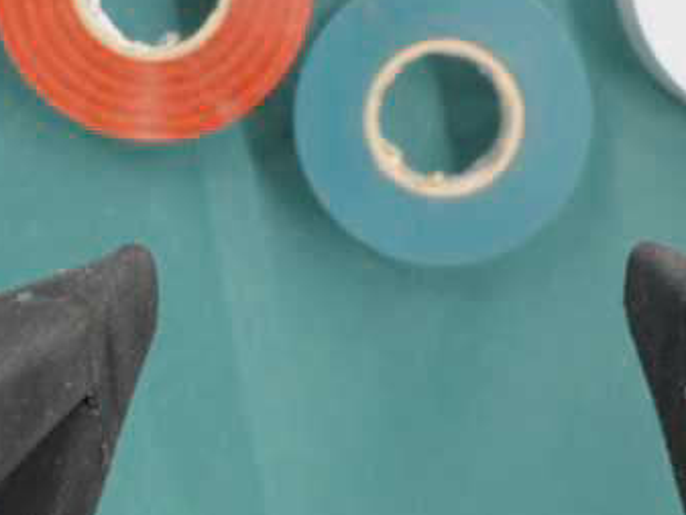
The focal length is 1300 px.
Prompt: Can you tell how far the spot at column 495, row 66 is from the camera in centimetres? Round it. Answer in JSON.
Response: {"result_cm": 31}

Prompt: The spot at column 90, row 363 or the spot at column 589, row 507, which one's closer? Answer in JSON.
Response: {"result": "spot at column 90, row 363"}

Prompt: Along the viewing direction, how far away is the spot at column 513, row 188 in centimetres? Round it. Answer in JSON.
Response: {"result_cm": 31}

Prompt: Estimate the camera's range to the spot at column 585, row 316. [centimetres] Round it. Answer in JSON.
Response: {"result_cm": 33}

